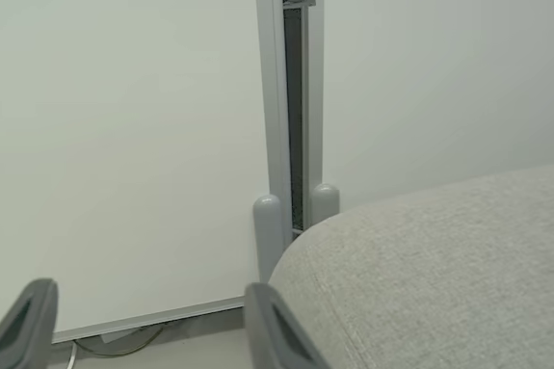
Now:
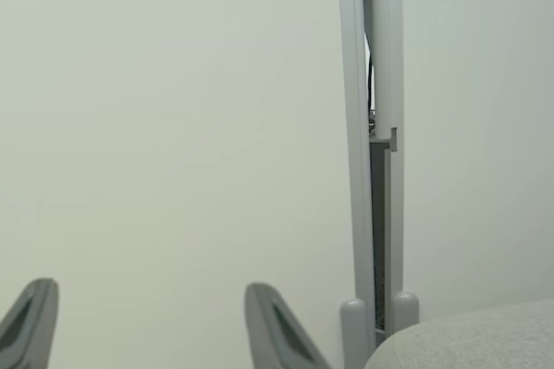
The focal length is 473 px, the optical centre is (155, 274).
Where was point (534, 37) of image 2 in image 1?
out of view
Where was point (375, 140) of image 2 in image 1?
[289, 0]
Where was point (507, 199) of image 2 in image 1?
[440, 68]
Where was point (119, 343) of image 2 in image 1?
[0, 267]
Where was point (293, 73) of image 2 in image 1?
out of view
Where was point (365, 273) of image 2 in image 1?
[281, 165]
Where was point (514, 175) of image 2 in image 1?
[449, 38]
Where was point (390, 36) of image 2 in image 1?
out of view
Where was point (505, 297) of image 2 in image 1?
[432, 186]
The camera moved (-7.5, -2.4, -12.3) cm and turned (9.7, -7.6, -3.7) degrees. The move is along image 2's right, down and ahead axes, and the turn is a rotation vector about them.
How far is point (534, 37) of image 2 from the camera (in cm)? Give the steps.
Same point in image 1: out of view, so can't triangulate
Estimated depth ~ 59.8 cm
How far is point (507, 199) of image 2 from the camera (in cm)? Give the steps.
Same point in image 1: (440, 68)
Lens distortion: too large to triangulate
Estimated depth ~ 68.2 cm
